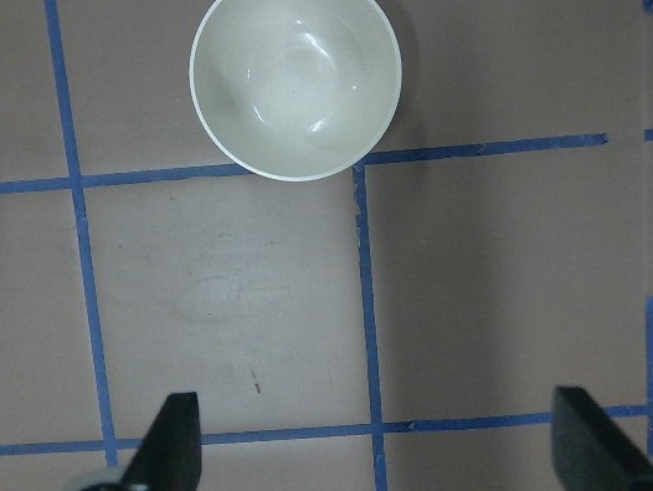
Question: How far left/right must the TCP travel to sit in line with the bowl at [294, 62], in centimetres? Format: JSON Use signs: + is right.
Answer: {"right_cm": -4.2}

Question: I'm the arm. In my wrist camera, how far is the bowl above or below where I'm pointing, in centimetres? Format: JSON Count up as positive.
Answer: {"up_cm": 13.0}

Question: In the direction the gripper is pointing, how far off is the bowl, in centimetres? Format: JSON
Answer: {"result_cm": 33.6}

